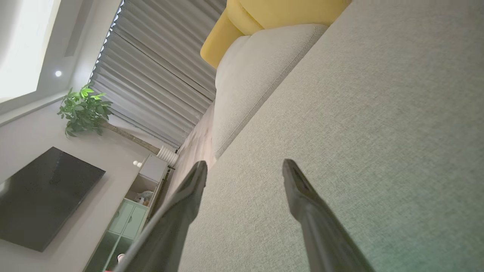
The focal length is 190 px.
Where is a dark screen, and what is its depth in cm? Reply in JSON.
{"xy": [45, 196], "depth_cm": 193.1}
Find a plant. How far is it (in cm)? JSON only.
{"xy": [83, 109], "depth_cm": 276.7}
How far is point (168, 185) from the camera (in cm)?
296.7
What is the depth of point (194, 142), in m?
3.060
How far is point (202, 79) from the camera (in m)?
3.513
